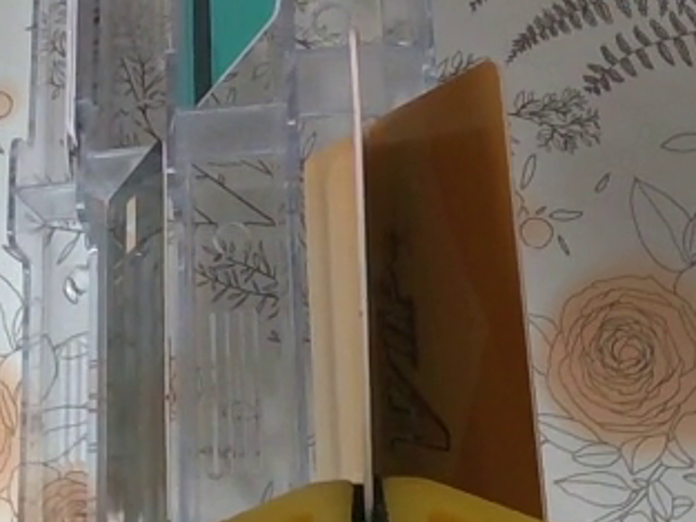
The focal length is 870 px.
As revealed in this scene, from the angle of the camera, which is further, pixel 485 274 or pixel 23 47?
pixel 23 47

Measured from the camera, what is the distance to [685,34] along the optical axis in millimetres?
228

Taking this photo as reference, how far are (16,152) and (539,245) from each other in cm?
14.2

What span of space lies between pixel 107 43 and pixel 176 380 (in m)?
0.124

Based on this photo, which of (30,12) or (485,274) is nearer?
(485,274)

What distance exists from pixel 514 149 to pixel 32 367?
137mm

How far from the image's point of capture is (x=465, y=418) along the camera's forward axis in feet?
0.360

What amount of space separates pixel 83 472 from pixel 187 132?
10.5 cm

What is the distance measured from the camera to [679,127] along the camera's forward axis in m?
0.224

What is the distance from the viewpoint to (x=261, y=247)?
15.2cm

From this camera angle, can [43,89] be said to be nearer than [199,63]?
No

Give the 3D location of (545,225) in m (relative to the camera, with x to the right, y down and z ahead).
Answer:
(0.051, -0.009, 0.222)

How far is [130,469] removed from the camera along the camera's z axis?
0.711 feet

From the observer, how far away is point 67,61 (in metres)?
0.237

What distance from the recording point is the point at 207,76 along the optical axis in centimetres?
16.4

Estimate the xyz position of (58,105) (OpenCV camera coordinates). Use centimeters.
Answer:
(-7.9, -4.3, 23.6)

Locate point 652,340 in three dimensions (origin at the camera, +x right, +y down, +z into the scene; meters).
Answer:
(0.075, 0.020, 0.216)

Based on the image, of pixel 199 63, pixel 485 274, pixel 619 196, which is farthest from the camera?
pixel 619 196

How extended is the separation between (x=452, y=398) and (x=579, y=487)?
11.5cm

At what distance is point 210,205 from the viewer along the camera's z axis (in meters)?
0.153

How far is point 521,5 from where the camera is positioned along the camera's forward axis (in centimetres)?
23.2

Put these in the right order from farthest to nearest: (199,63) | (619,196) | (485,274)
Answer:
(619,196) → (199,63) → (485,274)

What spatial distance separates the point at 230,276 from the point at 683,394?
4.85 inches
